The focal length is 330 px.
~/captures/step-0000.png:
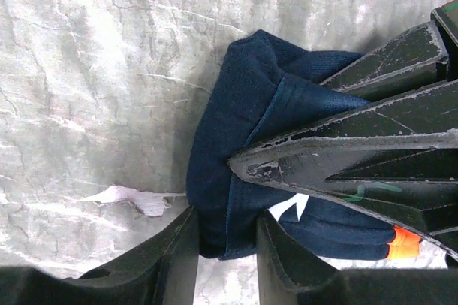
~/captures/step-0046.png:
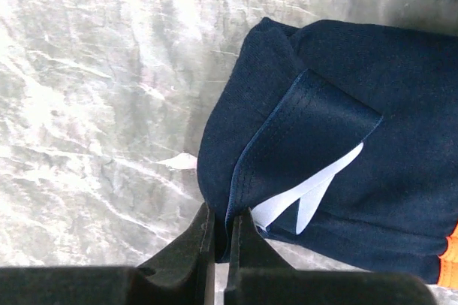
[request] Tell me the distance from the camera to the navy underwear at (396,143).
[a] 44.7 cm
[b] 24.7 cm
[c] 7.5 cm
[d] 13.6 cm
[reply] d
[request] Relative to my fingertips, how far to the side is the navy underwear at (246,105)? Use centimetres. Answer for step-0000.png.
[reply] right: 0.8 cm
